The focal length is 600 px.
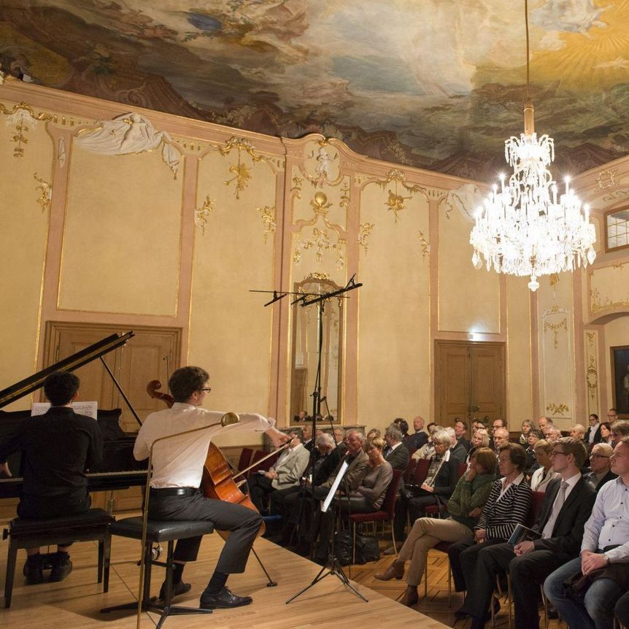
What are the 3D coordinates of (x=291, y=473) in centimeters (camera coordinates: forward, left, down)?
(663, 26, 177)

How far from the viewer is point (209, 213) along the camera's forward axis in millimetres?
8742

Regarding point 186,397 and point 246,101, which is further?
point 246,101

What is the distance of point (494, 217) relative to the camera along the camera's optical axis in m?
6.97

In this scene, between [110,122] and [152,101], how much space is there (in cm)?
73

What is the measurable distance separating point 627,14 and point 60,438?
7.53 metres

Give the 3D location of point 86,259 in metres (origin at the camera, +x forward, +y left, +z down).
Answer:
(7.95, 3.03, -0.73)

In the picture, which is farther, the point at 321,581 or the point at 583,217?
the point at 583,217

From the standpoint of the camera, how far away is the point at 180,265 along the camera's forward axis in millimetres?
8484

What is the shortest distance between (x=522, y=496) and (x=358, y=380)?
5466 mm

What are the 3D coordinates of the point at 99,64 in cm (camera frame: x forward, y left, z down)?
(812, 292, -340)

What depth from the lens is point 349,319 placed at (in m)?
9.54

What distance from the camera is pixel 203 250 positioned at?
865 centimetres

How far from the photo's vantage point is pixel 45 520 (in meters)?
3.96

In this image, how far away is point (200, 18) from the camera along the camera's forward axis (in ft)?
23.7

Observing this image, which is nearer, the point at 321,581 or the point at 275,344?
the point at 321,581

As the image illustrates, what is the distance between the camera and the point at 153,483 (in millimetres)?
3660

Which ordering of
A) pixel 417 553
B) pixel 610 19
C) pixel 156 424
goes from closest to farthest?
1. pixel 156 424
2. pixel 417 553
3. pixel 610 19

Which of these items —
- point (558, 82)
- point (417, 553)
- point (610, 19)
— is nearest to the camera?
point (417, 553)

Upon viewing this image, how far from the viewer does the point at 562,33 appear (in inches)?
292

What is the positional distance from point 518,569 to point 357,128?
787 centimetres

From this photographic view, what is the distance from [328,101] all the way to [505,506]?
6848 mm

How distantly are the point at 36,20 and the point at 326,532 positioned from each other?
689 cm
